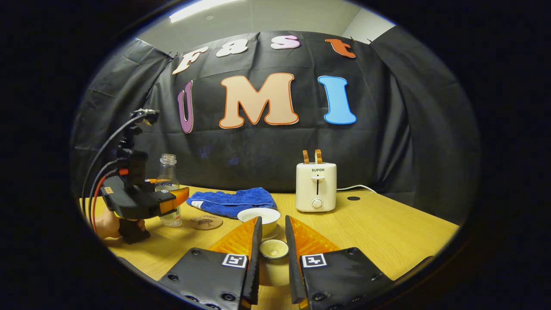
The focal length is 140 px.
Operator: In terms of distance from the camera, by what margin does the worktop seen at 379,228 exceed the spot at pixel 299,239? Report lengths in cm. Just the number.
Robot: 12
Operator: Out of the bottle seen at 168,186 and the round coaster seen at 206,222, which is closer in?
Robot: bottle
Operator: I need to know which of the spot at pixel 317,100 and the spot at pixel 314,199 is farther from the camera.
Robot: spot at pixel 317,100
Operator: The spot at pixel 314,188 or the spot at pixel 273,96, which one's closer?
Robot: spot at pixel 314,188
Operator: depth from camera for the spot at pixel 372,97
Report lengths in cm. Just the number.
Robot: 53
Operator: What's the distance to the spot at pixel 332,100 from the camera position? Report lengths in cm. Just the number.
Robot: 57
